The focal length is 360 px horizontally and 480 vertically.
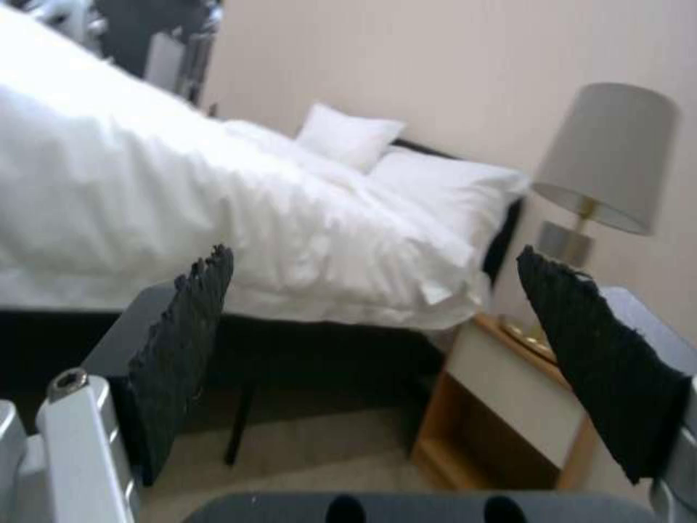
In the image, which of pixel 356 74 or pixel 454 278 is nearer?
pixel 454 278

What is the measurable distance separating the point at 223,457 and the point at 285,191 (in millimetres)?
532

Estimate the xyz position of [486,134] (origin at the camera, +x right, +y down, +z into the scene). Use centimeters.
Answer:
(61.4, -43.5, 158.6)

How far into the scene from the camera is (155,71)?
167.76 inches

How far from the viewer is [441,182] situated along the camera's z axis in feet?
4.696

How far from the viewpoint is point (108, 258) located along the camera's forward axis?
0.493 m

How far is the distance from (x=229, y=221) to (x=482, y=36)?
153.9 cm

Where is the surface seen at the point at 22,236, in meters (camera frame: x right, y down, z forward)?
(-0.405, -0.025, 0.430)

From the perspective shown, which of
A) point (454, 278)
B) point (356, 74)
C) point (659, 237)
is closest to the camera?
point (454, 278)

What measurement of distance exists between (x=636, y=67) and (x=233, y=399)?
160.4 cm

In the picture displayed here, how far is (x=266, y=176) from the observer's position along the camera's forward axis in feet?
2.154

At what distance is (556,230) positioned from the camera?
1.344 metres

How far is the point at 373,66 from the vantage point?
2148 mm

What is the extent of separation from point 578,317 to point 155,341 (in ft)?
0.356

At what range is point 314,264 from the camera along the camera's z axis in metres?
0.736

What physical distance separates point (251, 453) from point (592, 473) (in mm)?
1087

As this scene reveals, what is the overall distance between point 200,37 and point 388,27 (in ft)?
10.859

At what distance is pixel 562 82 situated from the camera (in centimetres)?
139.2

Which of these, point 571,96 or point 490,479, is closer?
point 490,479

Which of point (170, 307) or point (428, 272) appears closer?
point (170, 307)

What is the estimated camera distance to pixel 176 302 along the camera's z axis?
0.092m

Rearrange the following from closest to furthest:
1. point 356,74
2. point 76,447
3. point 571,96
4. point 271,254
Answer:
point 76,447 < point 271,254 < point 571,96 < point 356,74

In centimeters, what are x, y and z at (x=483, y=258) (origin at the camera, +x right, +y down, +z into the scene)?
(53.9, -1.2, 142.5)
